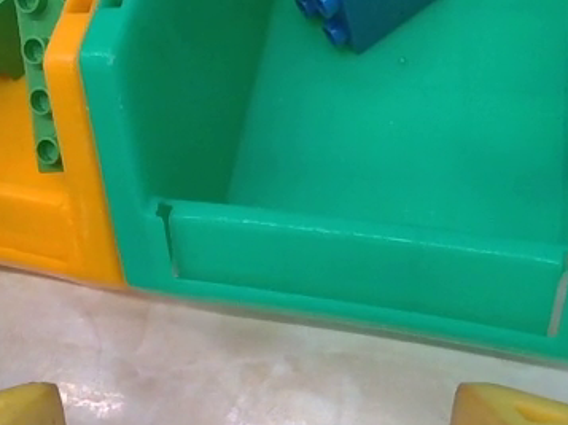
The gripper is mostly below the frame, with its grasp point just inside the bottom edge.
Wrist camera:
1. Is the green container at column 382, row 269 to your left, gripper-wise? (Y/N)
N
2. From the fingertips, how far forward (along the gripper axis) is the green container at column 382, row 269?
About 5.0 centimetres, forward only.
